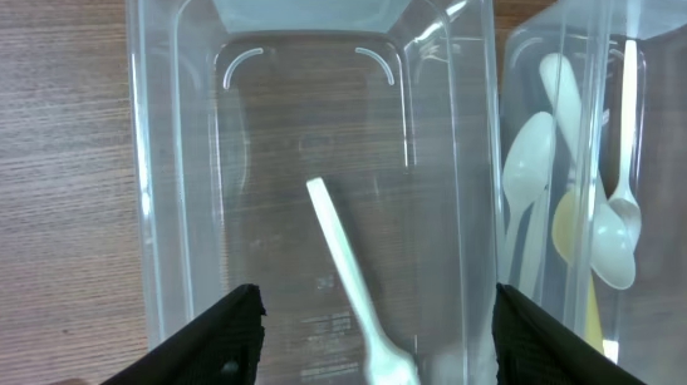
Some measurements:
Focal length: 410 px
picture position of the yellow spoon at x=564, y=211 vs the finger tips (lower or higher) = higher
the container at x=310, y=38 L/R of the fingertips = left
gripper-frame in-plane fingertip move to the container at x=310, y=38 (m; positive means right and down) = -0.041, -0.031
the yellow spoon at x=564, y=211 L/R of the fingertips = right
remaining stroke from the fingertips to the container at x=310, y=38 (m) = 0.178
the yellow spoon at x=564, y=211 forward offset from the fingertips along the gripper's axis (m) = 0.154
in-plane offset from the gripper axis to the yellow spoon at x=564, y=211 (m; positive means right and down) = 0.121, 0.075
